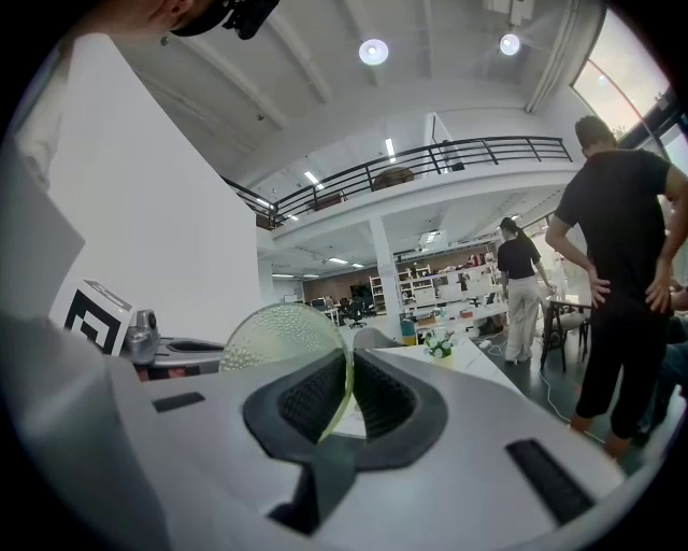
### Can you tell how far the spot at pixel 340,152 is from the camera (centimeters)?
About 481 cm.

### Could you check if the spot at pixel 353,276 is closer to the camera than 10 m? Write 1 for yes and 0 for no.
1

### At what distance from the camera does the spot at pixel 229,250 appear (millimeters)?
About 1103 mm.

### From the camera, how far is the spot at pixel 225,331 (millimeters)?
About 926 mm.

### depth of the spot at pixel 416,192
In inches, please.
About 100 in.

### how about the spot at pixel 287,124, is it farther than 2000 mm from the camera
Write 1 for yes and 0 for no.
1

